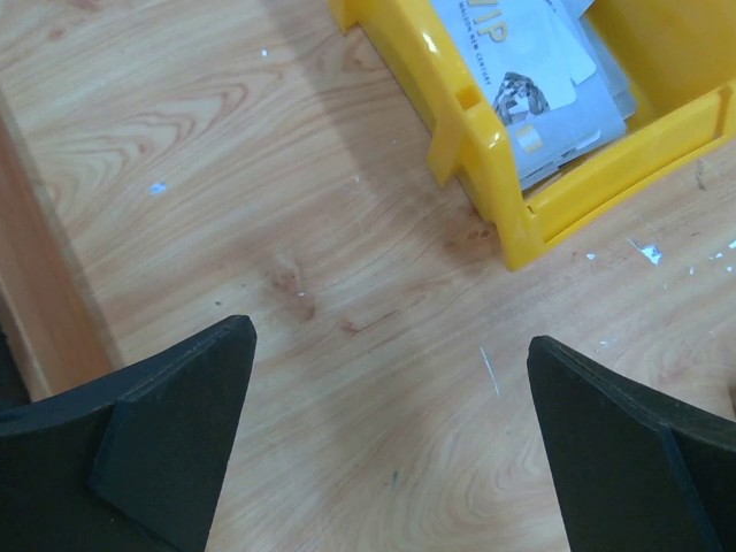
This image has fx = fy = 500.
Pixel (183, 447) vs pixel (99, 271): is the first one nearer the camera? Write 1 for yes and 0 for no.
1
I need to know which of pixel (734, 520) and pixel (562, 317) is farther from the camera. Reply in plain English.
Pixel (562, 317) is the more distant one.
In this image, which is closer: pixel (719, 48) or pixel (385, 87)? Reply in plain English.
Looks like pixel (719, 48).
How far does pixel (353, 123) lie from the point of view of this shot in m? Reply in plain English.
The depth is 0.238 metres.
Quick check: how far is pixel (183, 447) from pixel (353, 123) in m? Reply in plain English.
approx 0.173 metres
